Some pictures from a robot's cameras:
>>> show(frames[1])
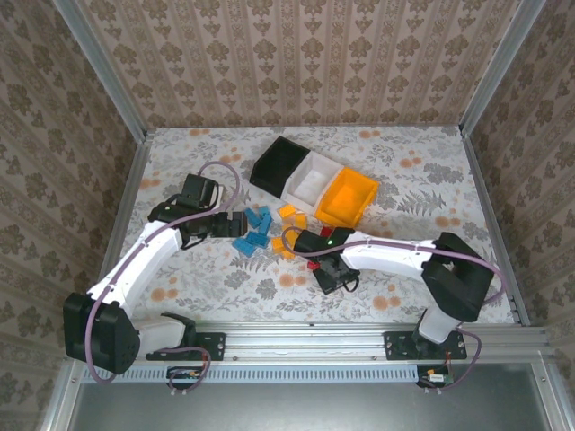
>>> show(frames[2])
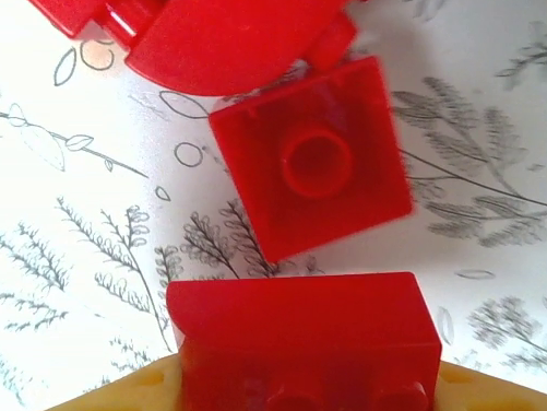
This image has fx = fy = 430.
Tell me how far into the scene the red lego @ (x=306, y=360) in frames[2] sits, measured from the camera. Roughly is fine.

7 centimeters

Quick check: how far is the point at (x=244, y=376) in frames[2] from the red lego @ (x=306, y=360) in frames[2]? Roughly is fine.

1 centimeter

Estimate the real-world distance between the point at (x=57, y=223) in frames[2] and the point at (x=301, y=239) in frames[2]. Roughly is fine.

6 centimeters

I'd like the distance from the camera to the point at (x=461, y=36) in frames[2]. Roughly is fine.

9 centimeters

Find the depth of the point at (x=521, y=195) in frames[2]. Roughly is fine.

11 centimeters

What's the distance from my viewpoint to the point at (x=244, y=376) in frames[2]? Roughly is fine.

7 centimeters

